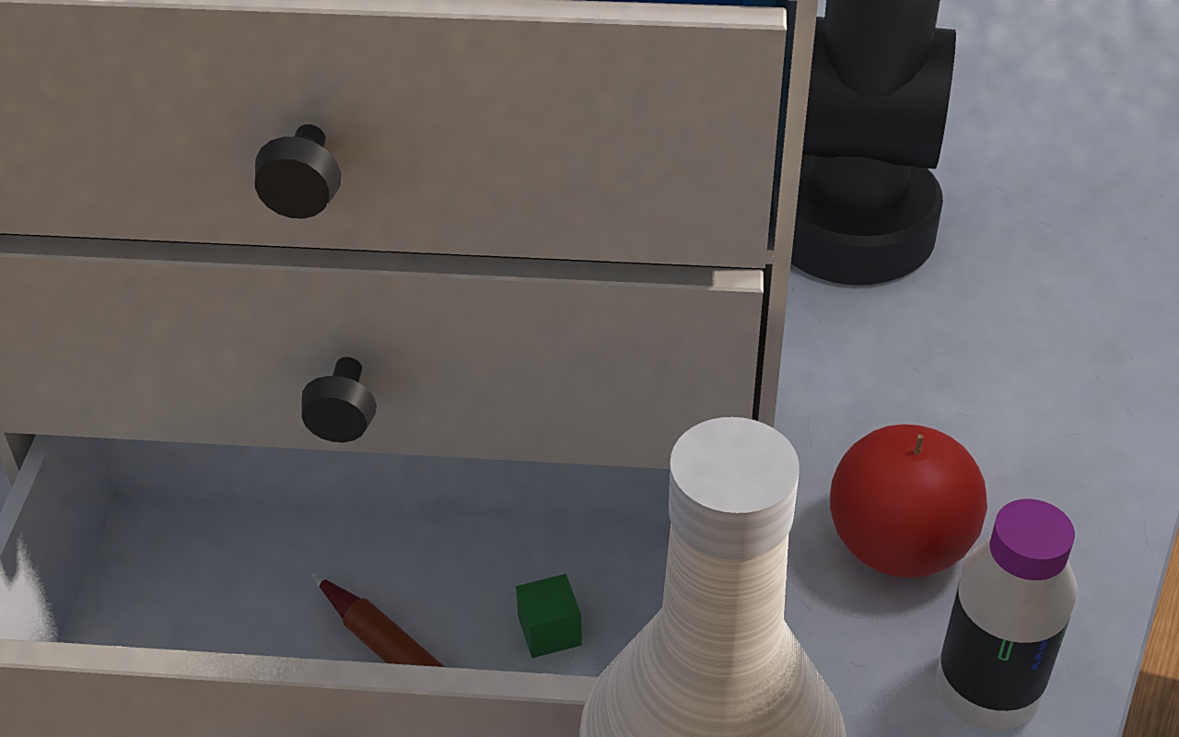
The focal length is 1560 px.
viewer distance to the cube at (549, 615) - 66.4 centimeters
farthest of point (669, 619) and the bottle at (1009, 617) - the bottle at (1009, 617)
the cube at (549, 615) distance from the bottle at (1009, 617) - 18.9 centimeters
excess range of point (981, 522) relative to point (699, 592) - 31.2 centimeters
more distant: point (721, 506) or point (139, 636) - point (139, 636)
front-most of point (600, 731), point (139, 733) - point (600, 731)
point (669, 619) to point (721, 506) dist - 5.4 centimeters
